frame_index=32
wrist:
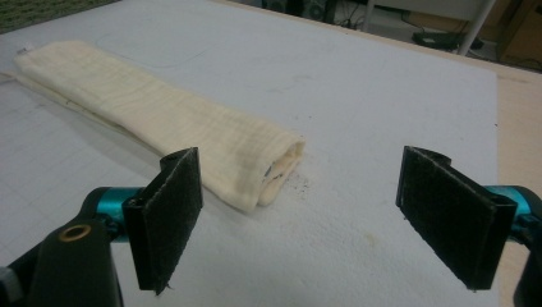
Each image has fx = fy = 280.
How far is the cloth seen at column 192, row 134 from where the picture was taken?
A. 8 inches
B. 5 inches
A. 8 inches
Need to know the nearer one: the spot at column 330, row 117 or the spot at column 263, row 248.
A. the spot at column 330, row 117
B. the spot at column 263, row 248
B. the spot at column 263, row 248
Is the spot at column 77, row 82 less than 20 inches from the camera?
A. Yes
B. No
A. Yes
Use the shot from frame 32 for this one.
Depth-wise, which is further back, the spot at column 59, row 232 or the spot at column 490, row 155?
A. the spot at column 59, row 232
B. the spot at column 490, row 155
B. the spot at column 490, row 155
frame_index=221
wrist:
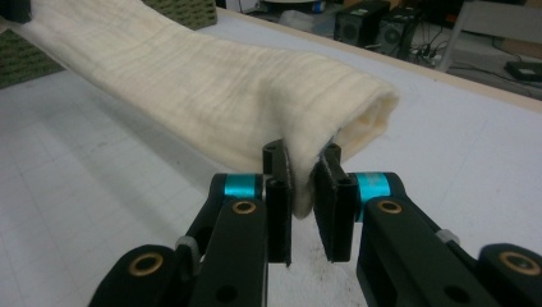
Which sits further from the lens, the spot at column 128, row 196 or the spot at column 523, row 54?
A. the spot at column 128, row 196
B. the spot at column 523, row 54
B. the spot at column 523, row 54
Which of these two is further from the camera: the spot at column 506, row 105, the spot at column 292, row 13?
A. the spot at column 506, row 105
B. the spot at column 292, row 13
B. the spot at column 292, row 13
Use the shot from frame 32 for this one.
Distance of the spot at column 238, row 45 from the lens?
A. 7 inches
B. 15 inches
B. 15 inches
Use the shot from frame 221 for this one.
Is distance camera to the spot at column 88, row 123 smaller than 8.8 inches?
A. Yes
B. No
B. No
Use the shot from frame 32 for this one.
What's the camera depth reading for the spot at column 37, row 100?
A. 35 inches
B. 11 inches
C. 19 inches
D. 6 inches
B. 11 inches
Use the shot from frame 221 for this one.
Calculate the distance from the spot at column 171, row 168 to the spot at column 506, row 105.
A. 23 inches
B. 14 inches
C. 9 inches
B. 14 inches
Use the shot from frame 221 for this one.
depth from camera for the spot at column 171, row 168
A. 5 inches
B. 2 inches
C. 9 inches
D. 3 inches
C. 9 inches
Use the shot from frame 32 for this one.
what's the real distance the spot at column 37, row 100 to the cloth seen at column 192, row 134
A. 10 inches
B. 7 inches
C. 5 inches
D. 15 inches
B. 7 inches
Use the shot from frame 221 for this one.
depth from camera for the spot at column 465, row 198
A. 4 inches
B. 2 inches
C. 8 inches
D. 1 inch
C. 8 inches
